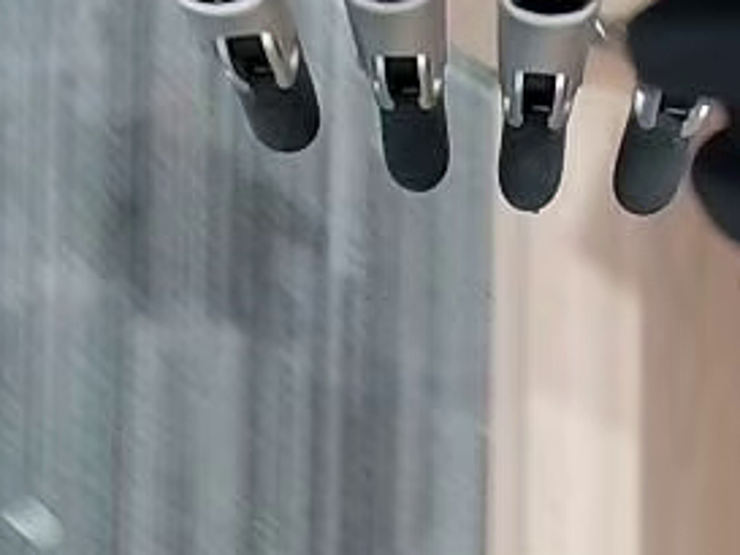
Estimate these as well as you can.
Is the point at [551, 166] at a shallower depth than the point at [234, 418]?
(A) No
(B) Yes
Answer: B
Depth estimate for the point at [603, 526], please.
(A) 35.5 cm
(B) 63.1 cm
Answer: B
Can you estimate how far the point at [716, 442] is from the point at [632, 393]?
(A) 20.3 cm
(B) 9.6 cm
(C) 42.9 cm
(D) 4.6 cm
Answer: B
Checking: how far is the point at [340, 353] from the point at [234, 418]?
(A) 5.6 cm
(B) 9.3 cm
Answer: B
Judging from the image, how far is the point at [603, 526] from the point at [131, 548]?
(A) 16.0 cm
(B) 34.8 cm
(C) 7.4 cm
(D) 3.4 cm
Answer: B
